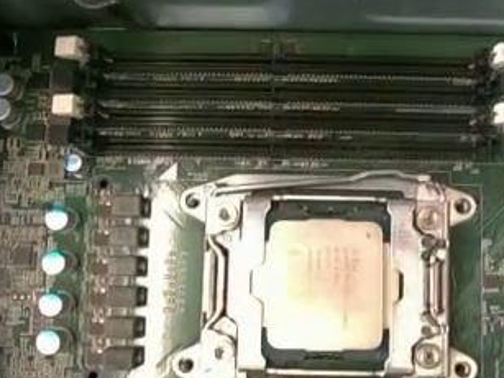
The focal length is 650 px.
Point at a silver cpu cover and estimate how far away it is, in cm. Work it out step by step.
Location: (327, 268)
Endpoints: (203, 286), (446, 284)
Size in pixels = sqrt((446 - 203)**2 + (286 - 284)**2) = 243 px
Physical size ~ 8.2 cm
Distance = focal length * physical size / size in pixels = 650 * 8.2 / 243 = 21.9 cm
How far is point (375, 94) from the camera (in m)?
0.230
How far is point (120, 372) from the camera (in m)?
0.221
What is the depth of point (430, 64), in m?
0.231
